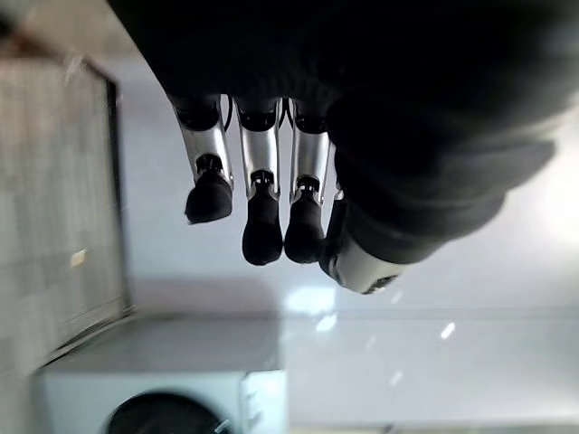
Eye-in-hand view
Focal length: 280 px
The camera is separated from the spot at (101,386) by 87 cm.
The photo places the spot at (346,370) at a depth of 139 cm.
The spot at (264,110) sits 12 cm from the camera.
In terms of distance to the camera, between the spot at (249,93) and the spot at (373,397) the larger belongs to the spot at (373,397).
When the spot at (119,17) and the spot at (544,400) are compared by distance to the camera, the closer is the spot at (119,17).
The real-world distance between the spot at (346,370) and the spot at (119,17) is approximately 153 cm.
